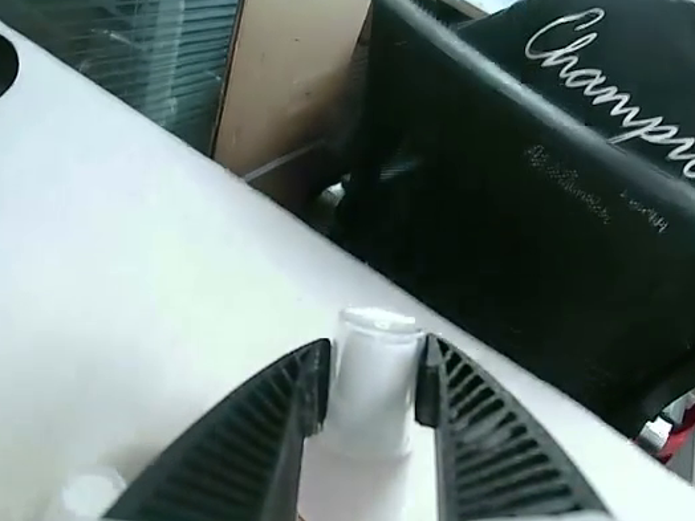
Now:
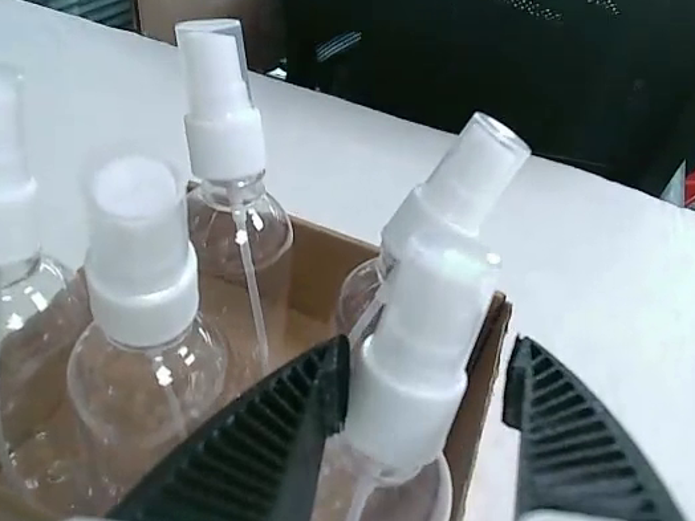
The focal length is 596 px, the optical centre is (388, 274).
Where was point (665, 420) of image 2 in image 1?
out of view
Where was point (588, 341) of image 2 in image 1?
out of view
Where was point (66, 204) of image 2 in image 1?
[123, 356]
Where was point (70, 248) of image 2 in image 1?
[115, 410]
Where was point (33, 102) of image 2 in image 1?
[121, 227]
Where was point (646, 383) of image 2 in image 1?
out of view
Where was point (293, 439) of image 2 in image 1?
on the gripper
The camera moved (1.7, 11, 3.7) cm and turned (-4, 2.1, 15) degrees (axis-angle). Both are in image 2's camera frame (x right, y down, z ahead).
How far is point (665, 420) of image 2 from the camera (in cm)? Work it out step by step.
In image 1: out of view, so can't triangulate
Depth ~ 30.0 cm
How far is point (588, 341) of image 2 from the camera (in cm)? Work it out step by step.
In image 1: out of view, so can't triangulate
Depth ~ 33.7 cm
